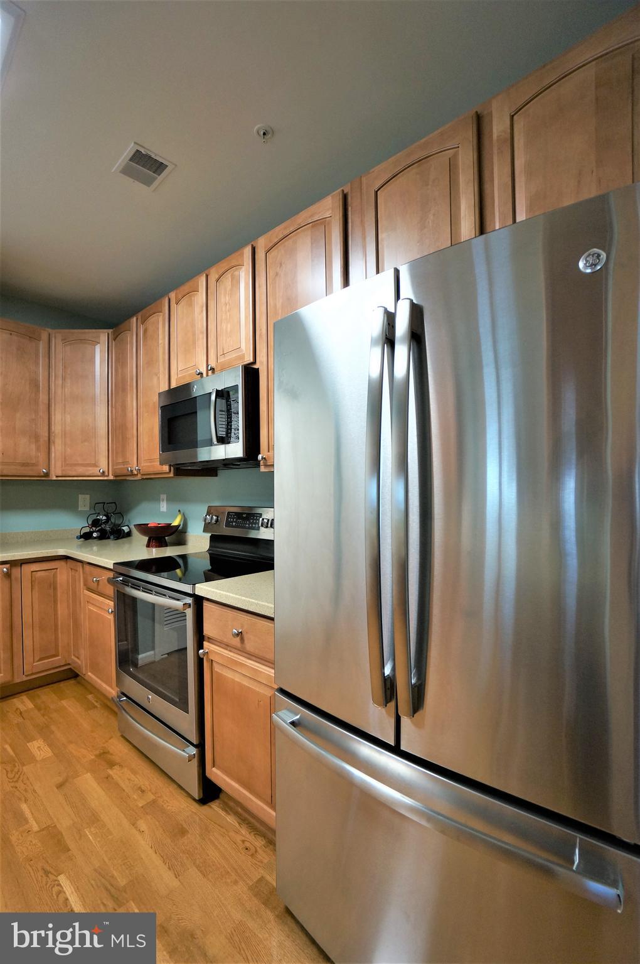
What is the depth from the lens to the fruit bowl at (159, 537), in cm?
274.8
